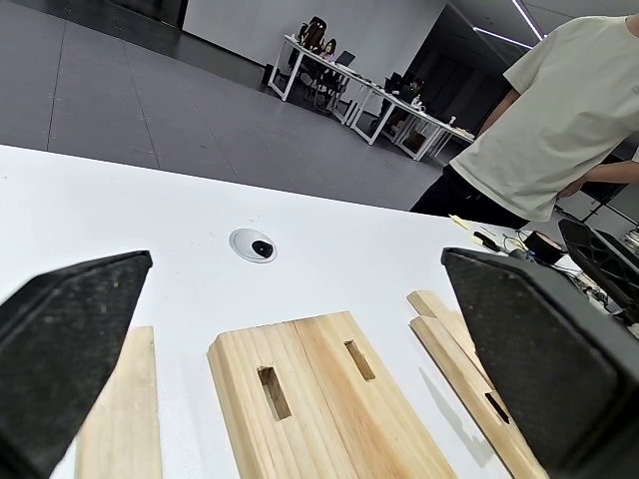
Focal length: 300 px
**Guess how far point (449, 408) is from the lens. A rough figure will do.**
30 cm.

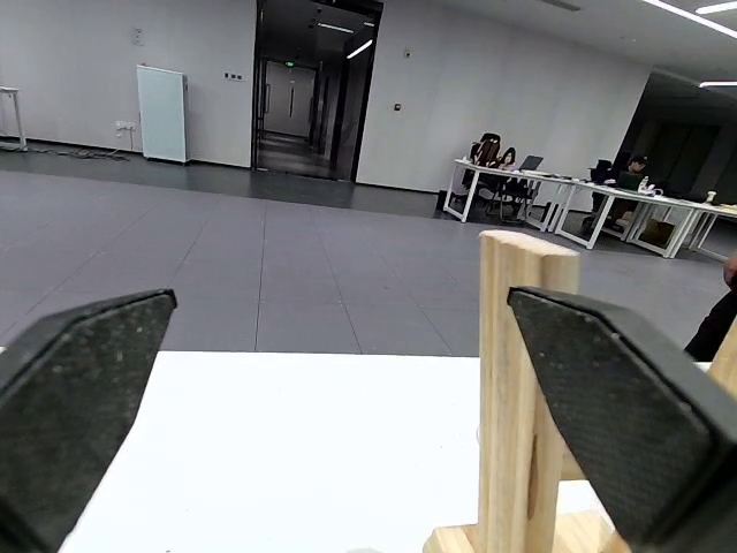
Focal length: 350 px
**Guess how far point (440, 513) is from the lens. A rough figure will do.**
28 cm.

